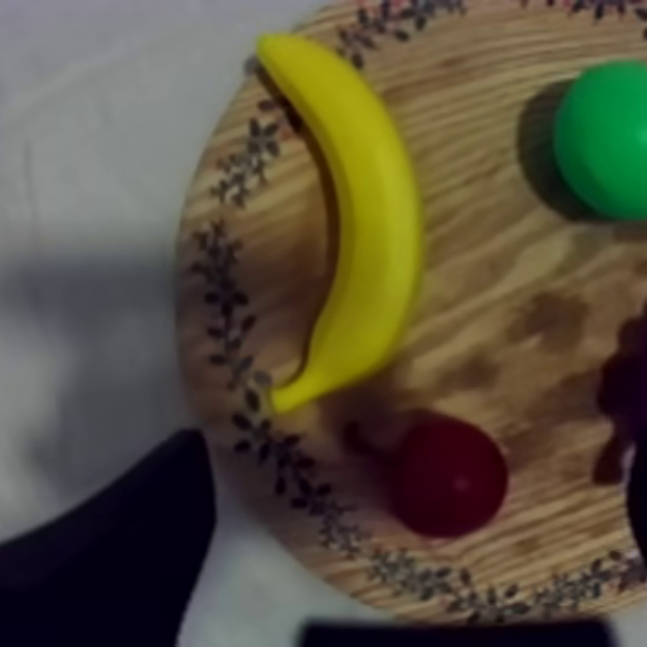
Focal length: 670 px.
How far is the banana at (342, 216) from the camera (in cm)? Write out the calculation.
True size ≈ 13.2 cm
Edge pixels: (336, 56), (349, 385)
Size in the image = √((349 - 336)² + (385 - 56)²) = 329 px
Distance from the camera = focal length × true size / size in the image = 670 × 13.2 / 329 = 26.9 cm
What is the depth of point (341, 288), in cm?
26.1
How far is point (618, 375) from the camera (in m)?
0.31
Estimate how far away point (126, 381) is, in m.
0.28
